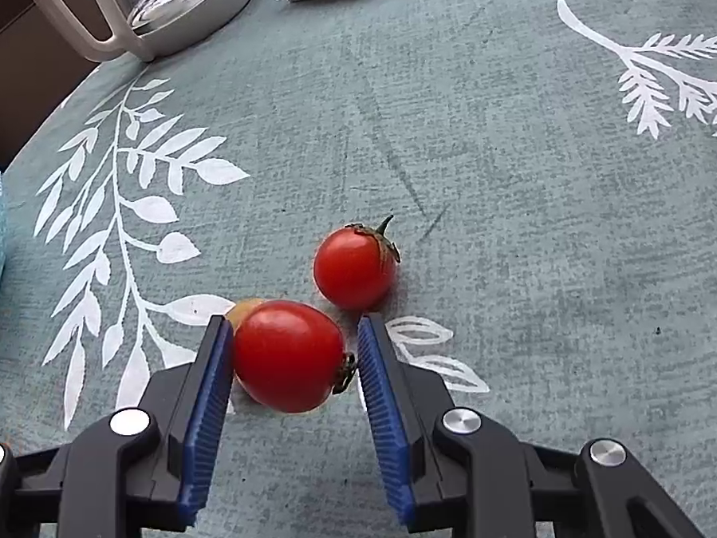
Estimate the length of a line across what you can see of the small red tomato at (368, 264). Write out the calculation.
Physical size: about 2.9 cm
Edge pixels: (314, 277), (399, 257)
Apparent size = sqrt((399 - 314)^2 + (277 - 257)^2) = 87 px
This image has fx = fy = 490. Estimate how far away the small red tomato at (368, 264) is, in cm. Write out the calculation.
Depth = focal length * physical size / apparent size = 490 * 2.9 / 87 = 16.3 cm
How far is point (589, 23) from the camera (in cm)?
20.3
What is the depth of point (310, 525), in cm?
12.2
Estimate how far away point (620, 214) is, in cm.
13.9
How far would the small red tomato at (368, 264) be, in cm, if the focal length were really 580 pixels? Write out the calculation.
Depth = focal length * physical size / apparent size = 580 * 2.9 / 87 = 19.3 cm
